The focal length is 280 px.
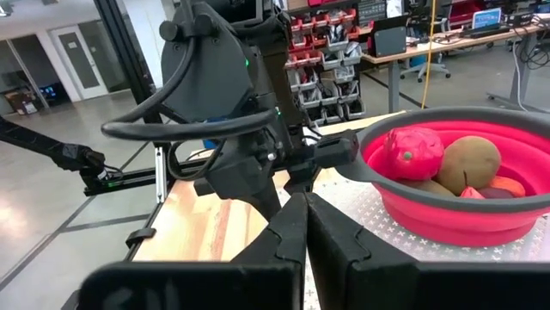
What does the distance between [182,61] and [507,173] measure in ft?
1.125

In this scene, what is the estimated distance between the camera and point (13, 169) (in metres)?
3.758

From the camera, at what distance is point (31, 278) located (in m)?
1.786

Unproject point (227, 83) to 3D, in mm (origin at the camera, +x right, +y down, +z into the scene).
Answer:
(-34, -50, 191)

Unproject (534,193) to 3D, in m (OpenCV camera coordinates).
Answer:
(0.247, 0.035, 0.263)

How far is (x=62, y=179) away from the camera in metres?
3.171

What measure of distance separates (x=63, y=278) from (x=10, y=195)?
210.6cm

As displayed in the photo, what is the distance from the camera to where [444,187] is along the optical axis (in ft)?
0.893

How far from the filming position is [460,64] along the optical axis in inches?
166.69

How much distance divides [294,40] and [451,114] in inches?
82.28

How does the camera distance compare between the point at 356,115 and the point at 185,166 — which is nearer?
the point at 185,166

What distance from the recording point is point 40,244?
6.908 ft

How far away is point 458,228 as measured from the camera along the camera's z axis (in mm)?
238

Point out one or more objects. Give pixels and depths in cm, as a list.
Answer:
- fruit (469, 164): 26.5 cm

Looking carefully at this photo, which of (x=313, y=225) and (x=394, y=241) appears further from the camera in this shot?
(x=394, y=241)

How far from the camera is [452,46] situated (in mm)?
2107

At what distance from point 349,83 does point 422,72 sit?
215.8cm

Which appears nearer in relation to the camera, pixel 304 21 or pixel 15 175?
pixel 304 21
